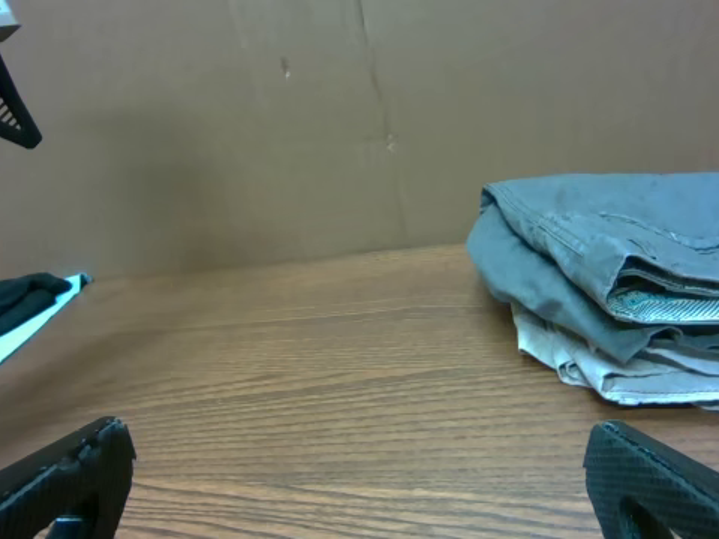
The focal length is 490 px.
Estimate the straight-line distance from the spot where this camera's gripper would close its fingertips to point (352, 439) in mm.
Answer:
278

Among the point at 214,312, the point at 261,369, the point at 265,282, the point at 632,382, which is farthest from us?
the point at 265,282

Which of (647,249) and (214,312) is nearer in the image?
(647,249)

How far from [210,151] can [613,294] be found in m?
0.517

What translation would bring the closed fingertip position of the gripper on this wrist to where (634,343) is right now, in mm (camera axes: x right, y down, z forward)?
(170, 11, 204)

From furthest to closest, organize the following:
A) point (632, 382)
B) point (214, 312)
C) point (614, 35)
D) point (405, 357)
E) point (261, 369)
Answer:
point (214, 312) > point (614, 35) > point (261, 369) > point (405, 357) > point (632, 382)

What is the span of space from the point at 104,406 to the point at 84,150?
1.262 feet

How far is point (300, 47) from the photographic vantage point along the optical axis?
0.555 meters

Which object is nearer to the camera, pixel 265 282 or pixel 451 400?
pixel 451 400

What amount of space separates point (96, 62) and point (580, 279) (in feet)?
2.011

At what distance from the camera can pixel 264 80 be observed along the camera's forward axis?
0.578 metres

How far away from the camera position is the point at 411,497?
0.303 meters

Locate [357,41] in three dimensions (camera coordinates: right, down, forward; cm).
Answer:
(-0.2, -25.7, 54.4)

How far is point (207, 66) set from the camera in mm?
581

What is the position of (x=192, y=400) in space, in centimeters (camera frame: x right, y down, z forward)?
(-15.3, 12.0, 44.3)

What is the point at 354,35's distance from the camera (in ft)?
1.774

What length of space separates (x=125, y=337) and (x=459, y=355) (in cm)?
40.5

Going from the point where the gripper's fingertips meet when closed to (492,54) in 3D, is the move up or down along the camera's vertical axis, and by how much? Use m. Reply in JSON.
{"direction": "up", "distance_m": 0.269}

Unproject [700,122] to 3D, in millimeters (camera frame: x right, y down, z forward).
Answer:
(371, -161, 524)

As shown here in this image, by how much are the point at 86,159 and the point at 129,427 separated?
1.390 ft

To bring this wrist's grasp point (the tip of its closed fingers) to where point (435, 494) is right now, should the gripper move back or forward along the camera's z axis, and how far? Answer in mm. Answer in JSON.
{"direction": "forward", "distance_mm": 207}

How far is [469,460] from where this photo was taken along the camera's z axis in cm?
32.0

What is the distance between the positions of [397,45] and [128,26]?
323 mm

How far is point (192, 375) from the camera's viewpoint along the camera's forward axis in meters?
0.479

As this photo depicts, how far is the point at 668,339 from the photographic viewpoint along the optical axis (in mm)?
300

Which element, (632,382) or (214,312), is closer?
(632,382)

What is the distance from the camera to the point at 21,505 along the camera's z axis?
6.5 cm
